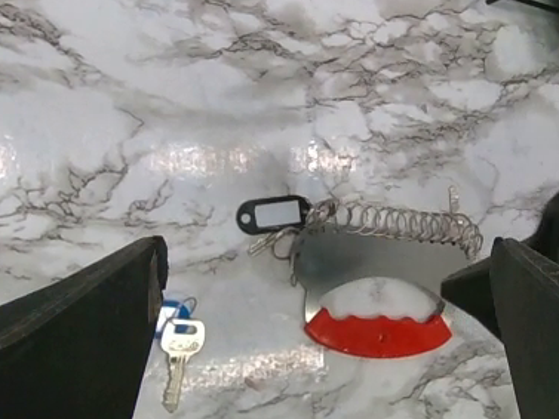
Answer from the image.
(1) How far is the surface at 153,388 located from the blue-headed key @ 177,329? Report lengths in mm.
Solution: 35 mm.
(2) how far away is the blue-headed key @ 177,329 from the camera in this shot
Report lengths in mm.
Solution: 348 mm.
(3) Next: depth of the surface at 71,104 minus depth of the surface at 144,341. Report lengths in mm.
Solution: 187 mm.
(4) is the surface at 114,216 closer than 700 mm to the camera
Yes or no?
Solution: Yes.
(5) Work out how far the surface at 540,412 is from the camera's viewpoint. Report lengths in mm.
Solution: 110 mm.
